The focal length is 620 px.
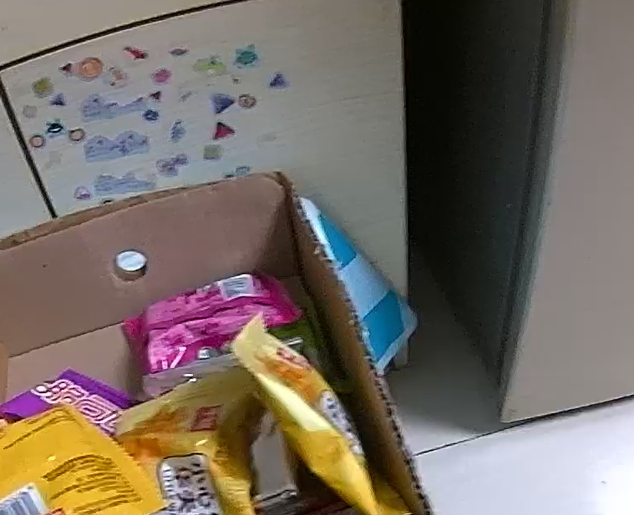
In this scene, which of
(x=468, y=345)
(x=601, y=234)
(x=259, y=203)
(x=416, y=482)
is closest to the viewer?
(x=416, y=482)

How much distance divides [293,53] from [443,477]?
40.8cm

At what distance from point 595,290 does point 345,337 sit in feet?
0.912

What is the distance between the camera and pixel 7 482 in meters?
0.193

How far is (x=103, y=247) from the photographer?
0.325m

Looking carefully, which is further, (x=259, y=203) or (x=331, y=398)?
(x=259, y=203)

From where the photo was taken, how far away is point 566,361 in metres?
0.513

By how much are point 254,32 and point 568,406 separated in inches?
17.54

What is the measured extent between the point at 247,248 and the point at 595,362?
0.354 meters

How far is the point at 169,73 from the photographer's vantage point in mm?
386

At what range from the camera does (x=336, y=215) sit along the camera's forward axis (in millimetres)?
488

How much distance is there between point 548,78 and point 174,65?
23.7 centimetres

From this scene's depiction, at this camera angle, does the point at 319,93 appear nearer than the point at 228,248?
No

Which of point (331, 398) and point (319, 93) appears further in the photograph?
point (319, 93)

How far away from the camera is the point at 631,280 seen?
0.456 metres

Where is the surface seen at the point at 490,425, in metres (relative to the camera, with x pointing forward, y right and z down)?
(0.594, 0.175, 0.166)

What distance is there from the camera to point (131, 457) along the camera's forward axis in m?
0.224

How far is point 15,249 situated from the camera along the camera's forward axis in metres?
0.309

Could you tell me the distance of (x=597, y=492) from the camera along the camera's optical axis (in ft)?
1.735

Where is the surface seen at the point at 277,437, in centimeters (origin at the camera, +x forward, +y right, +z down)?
(24.0, -1.6, 7.1)

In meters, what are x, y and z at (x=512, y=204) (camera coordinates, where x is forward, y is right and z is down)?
(0.478, 0.153, -0.046)

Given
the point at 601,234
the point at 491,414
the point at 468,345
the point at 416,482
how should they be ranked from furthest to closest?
1. the point at 468,345
2. the point at 491,414
3. the point at 601,234
4. the point at 416,482

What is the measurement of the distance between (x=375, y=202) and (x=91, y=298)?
0.780 feet
